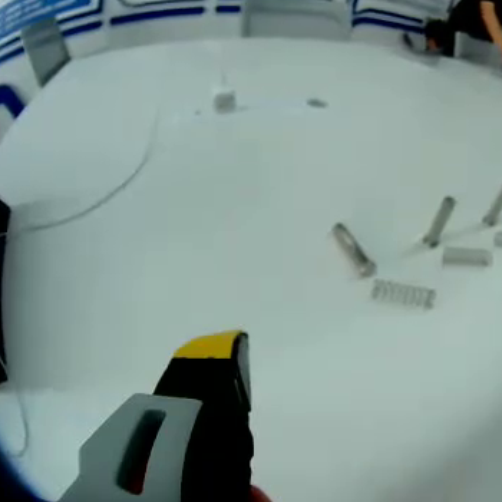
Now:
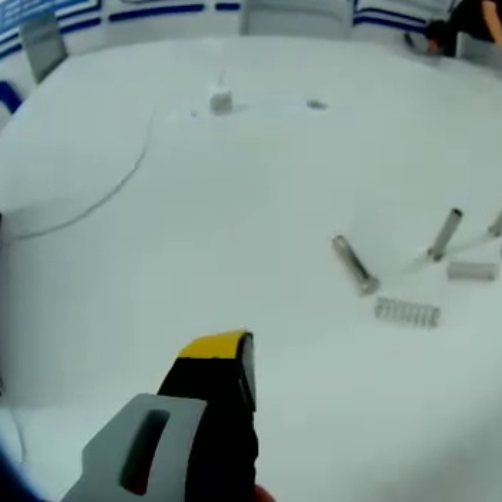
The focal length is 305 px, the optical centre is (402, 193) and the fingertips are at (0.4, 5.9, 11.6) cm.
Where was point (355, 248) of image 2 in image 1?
[353, 234]
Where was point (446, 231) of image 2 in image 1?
[440, 219]
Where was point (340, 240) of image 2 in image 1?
[339, 227]
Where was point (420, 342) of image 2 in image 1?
[416, 325]
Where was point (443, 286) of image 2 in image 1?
[439, 270]
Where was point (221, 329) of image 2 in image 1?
[217, 328]
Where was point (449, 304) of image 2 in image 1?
[444, 288]
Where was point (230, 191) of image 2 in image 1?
[233, 185]
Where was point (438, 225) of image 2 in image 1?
[432, 214]
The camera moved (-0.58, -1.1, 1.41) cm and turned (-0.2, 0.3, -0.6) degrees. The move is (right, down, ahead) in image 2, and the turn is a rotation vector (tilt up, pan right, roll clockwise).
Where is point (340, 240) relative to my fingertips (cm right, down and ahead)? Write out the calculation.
In image 1: (339, 227)
Lens distortion: small
Corrected for the turn = (339, 227) rotated by (0.2, -0.3, 0.6) degrees = (337, 225)
Disparity in y = 225 - 240 = -15 px
Pixels from centre = 225 - 193 = 32 px
Depth = (focal length * move down - pixels from centre * move ahead) / disparity = (305 * (-1.1) - 32 * 1.41) / (-15) = (-335.5 - 45.12) / (-15) = -380.62 / (-15) = 25.4 cm
Right of the camera ~ -5.3 cm
Down from the camera ~ 4.0 cm
From the fingertips = (right, down, depth) - fingertips = (-5.3, 4.0, 25.4) - (0.4, 5.9, 11.6) = (-5.7, -1.9, 13.8) cm
Would closing now pinch that exact spot? no
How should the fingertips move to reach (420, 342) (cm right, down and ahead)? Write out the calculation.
In image 1: (416, 325)
Lens distortion: too large to triangulate
Depth by eye ~ 21.4 cm
Right of the camera ~ 1.4 cm
Down from the camera ~ 11.4 cm
From the fingertips = (right, down, depth) - fingertips = (1.4, 11.4, 21.4) - (0.4, 5.9, 11.6) = (1.0, 5.5, 9.8) cm
Would closing now pinch that exact spot? no
